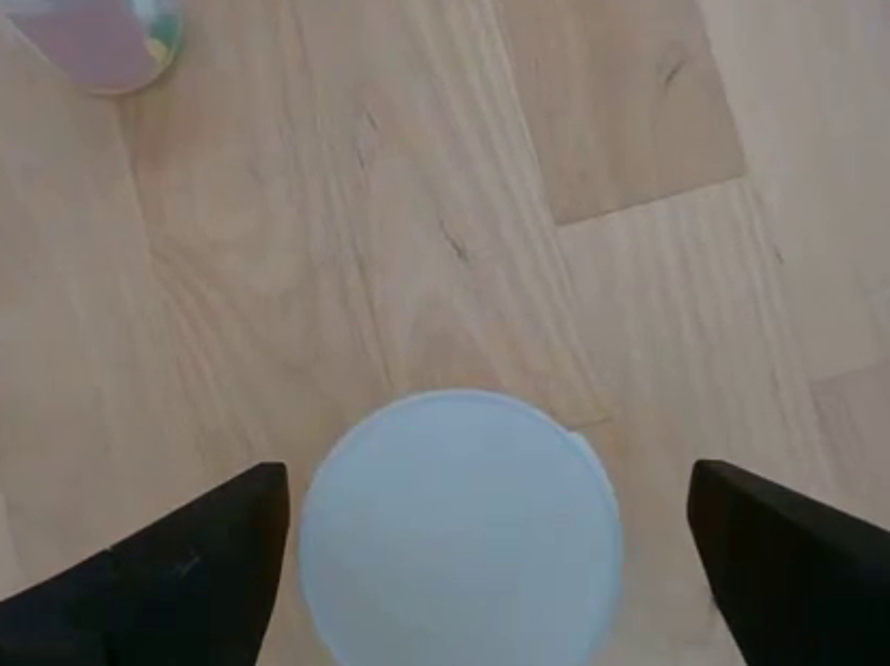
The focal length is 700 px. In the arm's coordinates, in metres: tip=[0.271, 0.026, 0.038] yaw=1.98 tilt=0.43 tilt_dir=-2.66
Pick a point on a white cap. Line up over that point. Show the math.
White cap: pixel (463, 533)
Where the gripper would land: (487, 486)
Gap right in the image ~ -0.004 m
Gap up in the image ~ -0.005 m
Image right, in the arm's axes = (cos(yaw), sin(yaw)) = (cos(1.98), sin(1.98)) = (-0.398, 0.917)
Image up, in the arm's axes = (-sin(yaw), cos(yaw)) = (-0.917, -0.398)
Move = gap right * image right + gap up * image up = -0.004 * (-0.398, 0.917) + (-0.005) * (-0.917, -0.398) = (0.006, -0.002) m
New position = tip + move = (0.271, 0.026) + (0.006, -0.002) = (0.277, 0.024) m
Length of the move = sqrt(0.006**2 + (-0.002)**2) = 0.006 m
Lined up already (within 0.02 m)? 0.006 < 0.02, so yes
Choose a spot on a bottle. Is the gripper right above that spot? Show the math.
Bottle: pixel (99, 24)
Where the gripper would land: (487, 486)
Gap right in the image ~ -0.075 m
Gap up in the image ~ 0.088 m
Image right, in the arm's axes = (cos(yaw), sin(yaw)) = (cos(1.98), sin(1.98)) = (-0.398, 0.917)
Image up, in the arm's axes = (-sin(yaw), cos(yaw)) = (-0.917, -0.398)
Move = gap right * image right + gap up * image up = -0.075 * (-0.398, 0.917) + 0.088 * (-0.917, -0.398) = (-0.051, -0.104) m
New position = tip + move = (0.271, 0.026) + (-0.051, -0.104) = (0.220, -0.078) m
Length of the move = sqrt((-0.051)**2 + (-0.104)**2) = 0.116 m
Lined up (within 0.02 m)? 0.116 >= 0.02, so no
